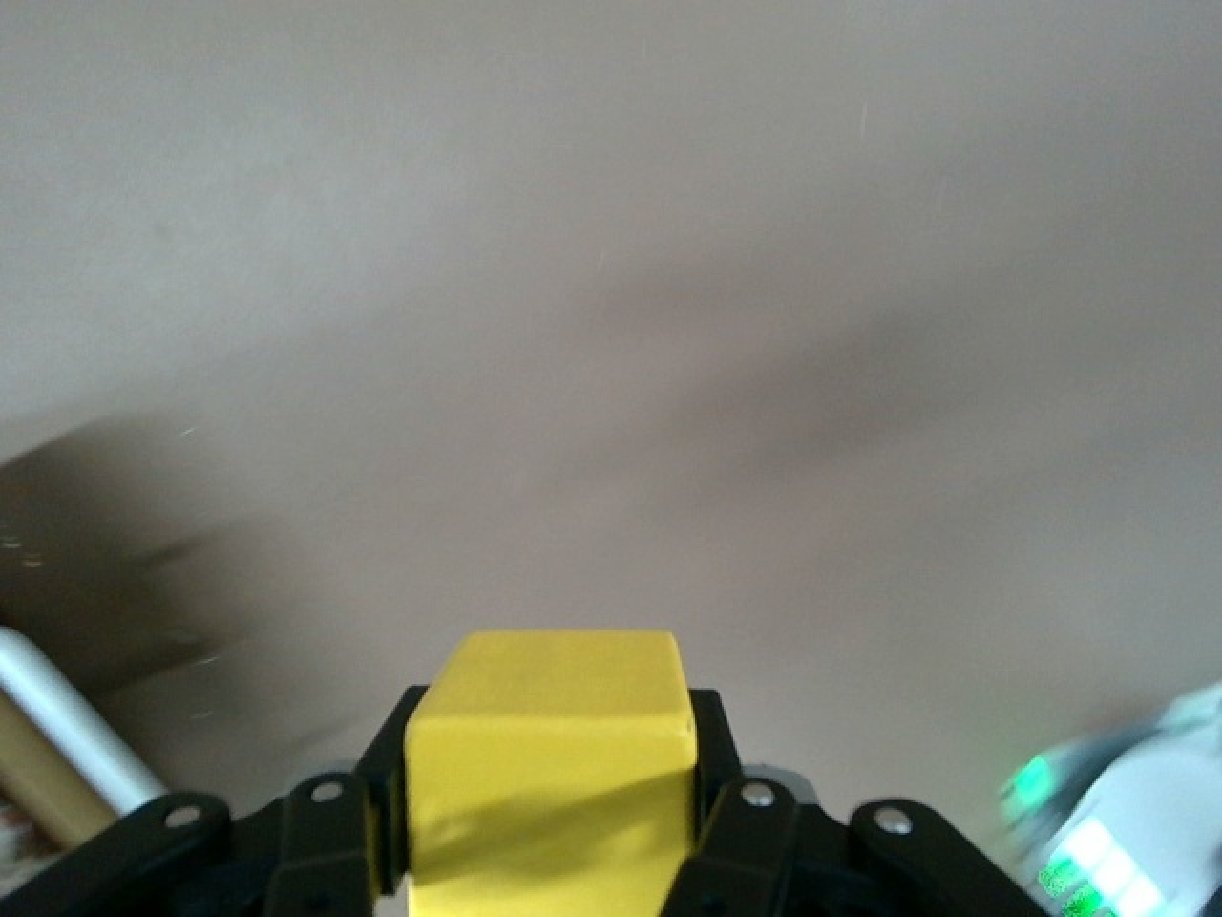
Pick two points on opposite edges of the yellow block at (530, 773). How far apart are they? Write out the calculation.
True size ~ 4.8 cm
Endpoints: (407, 773), (692, 773)
Size in the image = 692 - 407 = 285 px
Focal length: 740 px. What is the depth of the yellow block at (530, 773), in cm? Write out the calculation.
Distance = focal length * true size / size in the image = 740 * 4.8 / 285 = 12.5 cm
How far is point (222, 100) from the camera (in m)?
0.396
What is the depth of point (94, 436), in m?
0.450
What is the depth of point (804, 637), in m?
0.549
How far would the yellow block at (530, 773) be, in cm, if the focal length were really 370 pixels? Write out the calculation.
Distance = focal length * true size / size in the image = 370 * 4.8 / 285 = 6.2 cm
